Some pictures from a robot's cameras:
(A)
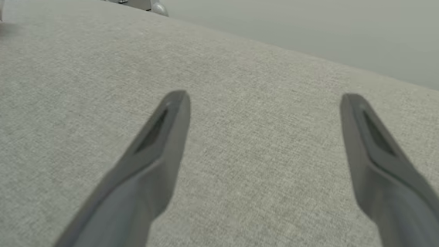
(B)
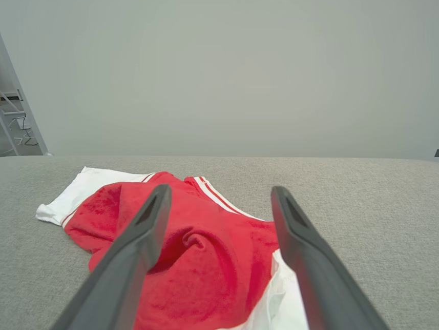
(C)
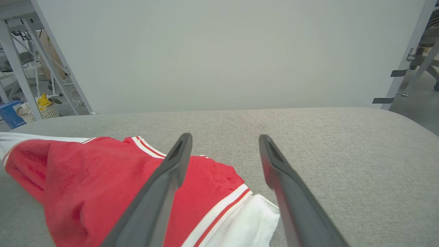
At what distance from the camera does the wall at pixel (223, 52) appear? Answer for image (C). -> 54.2 cm
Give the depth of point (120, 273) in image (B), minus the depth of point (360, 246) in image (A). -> -11.6 cm
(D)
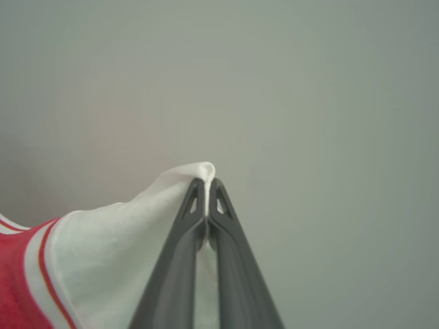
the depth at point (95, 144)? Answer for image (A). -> 24.8 cm
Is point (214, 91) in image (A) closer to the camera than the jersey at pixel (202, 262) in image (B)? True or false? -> False
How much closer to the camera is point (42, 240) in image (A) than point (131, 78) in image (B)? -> 45.8 cm
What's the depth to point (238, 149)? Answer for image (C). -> 27.3 cm
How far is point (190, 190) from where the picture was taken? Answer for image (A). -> 21.4 cm
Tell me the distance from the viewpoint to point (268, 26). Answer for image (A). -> 63.6 cm
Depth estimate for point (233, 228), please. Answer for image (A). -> 19.3 cm
